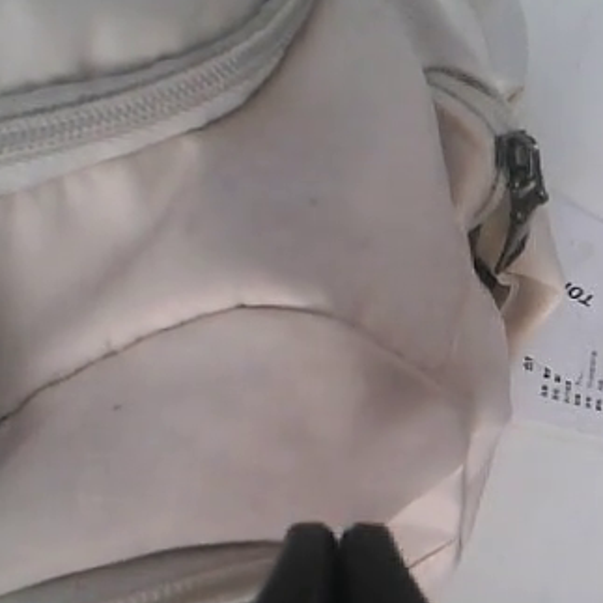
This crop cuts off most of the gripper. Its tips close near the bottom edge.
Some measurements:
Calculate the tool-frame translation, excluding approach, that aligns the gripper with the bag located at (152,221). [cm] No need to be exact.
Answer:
You'd move 3 centimetres to the left and 4 centimetres up.
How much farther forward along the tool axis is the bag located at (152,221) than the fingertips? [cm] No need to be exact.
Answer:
4 centimetres ahead.
